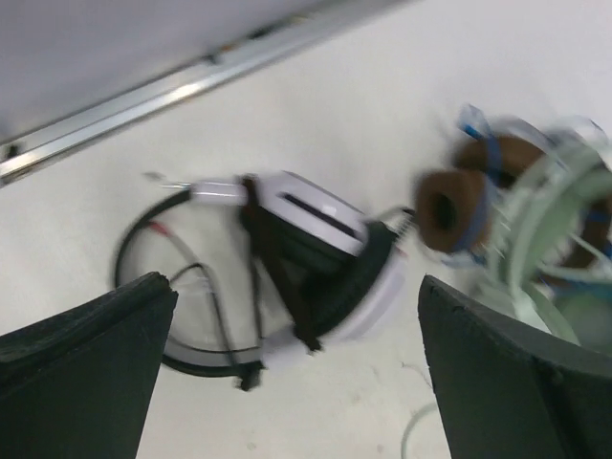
what is distance of the glossy round-cupped white headset @ (323, 215) to the camera 27.6 centimeters.
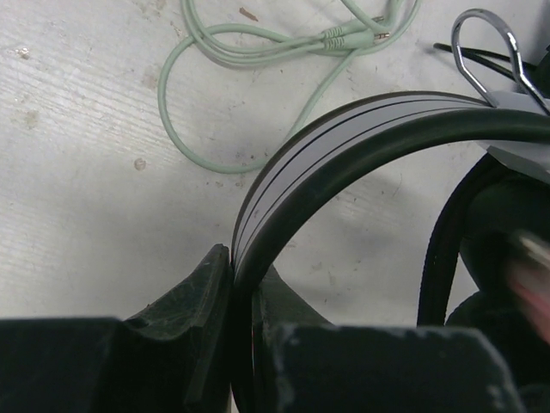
what is distance of the point at (59, 283) to the camera 19.9 centimeters.
